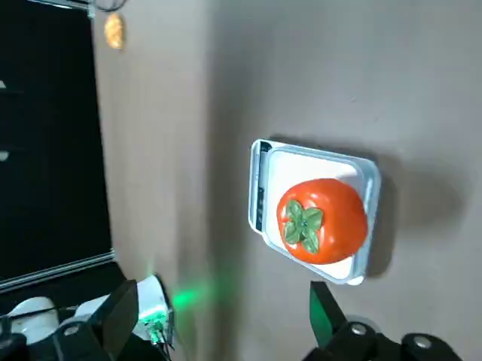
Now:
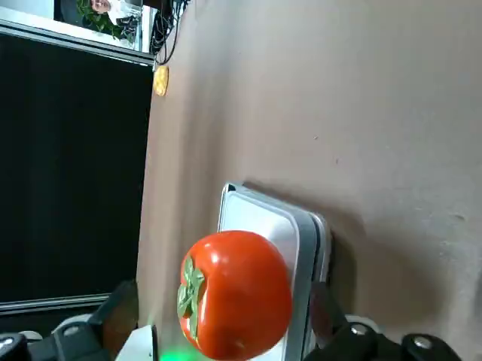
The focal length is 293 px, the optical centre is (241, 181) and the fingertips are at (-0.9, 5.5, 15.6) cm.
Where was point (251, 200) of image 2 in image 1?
[303, 153]
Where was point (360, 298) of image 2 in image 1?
[400, 213]
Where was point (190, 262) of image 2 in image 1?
[298, 204]
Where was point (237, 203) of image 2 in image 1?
[288, 157]
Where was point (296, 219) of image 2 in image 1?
[358, 164]
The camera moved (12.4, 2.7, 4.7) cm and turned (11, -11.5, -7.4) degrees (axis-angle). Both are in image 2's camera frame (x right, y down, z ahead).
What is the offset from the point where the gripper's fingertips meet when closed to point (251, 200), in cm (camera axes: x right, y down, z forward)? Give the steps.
Match in image 1: (303, 153)
Lens distortion: small
With the camera's turn undone = (303, 153) rotated by (-11, 11.5, 7.4) degrees = (368, 222)
Disparity in x = 368 - 251 = 117 px
Pixels from centre = 368 - 241 = 127 px
Depth = (focal length × move right - pixels from centre × move ahead) / disparity = (293 × 12.4 - 127 × 4.7) / 117 = (3633.2 - 596.9) / 117 = 3036.3 / 117 = 26.0 cm
Right of the camera = (x - centre x) × depth / focal length = (251 - 241) × 26.0 / 293 = 0.9 cm
Down from the camera = (y - centre y) × depth / focal length = (200 - 181) × 26.0 / 293 = 1.7 cm
From the fingertips = (right, down, depth) - fingertips = (0.9, 1.7, 26.0) - (-0.9, 5.5, 15.6) = (1.8, -3.8, 10.4) cm
Between the fingers? no
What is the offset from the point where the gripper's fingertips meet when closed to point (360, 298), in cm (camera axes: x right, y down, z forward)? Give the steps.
Match in image 1: (400, 213)
Lens distortion: small
With the camera's turn undone = (400, 213) rotated by (-11, 11.5, 7.4) degrees = (487, 311)
Disparity in x = 487 - 360 = 127 px
Pixels from centre = 487 - 241 = 246 px
Depth = (focal length × move right - pixels from centre × move ahead) / disparity = (293 × 12.4 - 246 × 4.7) / 127 = (3633.2 - 1156.2) / 127 = 2477 / 127 = 19.5 cm
Right of the camera = (x - centre x) × depth / focal length = (360 - 241) × 19.5 / 293 = 7.9 cm
Down from the camera = (y - centre y) × depth / focal length = (298 - 181) × 19.5 / 293 = 7.8 cm
From the fingertips = (right, down, depth) - fingertips = (7.9, 7.8, 19.5) - (-0.9, 5.5, 15.6) = (8.8, 2.3, 3.9) cm
Between the fingers? no
